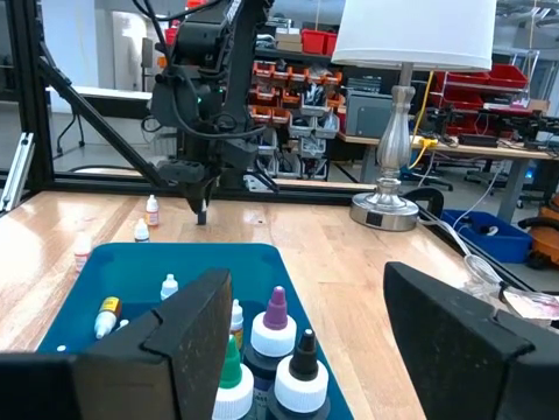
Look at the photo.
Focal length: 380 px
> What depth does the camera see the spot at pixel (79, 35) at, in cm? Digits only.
423
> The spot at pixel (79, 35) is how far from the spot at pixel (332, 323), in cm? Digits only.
496
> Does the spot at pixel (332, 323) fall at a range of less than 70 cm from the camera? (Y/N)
Y
